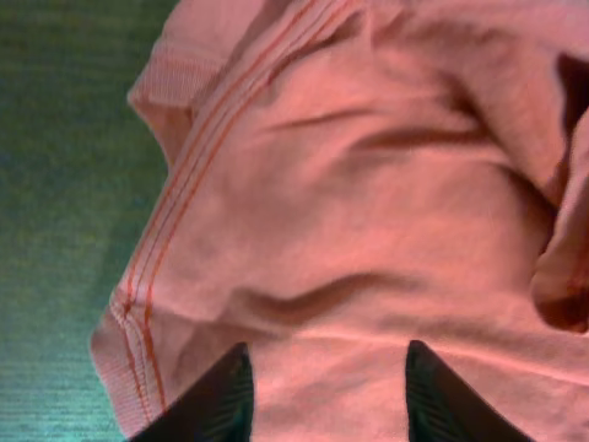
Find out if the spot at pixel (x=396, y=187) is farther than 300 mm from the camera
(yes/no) no
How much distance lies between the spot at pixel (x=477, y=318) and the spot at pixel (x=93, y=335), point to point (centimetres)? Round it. about 14 cm
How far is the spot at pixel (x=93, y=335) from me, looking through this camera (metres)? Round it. about 0.16 m
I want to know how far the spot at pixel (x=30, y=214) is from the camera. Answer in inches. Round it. about 6 in
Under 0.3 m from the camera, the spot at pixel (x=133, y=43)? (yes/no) yes
